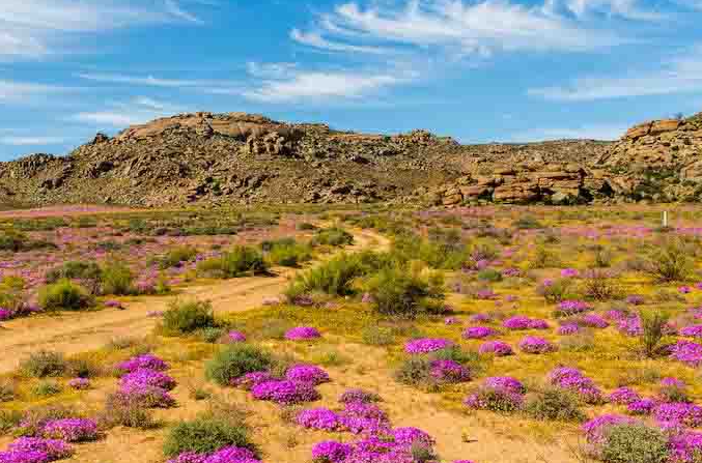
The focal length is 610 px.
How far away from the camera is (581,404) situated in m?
11.5

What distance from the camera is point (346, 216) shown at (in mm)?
71126

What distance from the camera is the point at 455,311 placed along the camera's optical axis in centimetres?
2110

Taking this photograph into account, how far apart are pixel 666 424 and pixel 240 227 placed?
48399 millimetres

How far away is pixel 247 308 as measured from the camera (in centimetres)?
2288

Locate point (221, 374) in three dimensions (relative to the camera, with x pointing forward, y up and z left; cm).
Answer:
(1358, -329, 295)

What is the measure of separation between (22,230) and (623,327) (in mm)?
51847

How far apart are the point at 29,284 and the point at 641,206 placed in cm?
6459

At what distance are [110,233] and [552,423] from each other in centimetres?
4693

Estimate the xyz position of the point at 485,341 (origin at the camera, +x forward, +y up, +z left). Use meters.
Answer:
(16.50, -3.08, -3.74)

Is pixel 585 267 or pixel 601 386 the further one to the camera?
pixel 585 267

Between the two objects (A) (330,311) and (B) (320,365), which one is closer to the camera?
(B) (320,365)

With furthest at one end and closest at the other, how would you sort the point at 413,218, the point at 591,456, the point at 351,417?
the point at 413,218
the point at 351,417
the point at 591,456

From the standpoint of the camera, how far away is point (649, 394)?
11862 mm

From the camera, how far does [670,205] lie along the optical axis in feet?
232

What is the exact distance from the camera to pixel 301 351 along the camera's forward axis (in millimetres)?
16136

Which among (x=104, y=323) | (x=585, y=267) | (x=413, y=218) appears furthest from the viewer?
(x=413, y=218)

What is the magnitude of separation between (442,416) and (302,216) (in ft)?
201

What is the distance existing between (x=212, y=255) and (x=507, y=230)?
23323 millimetres

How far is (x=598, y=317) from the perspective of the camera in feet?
60.3

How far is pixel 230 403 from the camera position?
12.1 meters

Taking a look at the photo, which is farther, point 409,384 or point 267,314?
point 267,314

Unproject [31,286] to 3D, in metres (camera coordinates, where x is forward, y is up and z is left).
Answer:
(26.83, -2.52, 14.10)
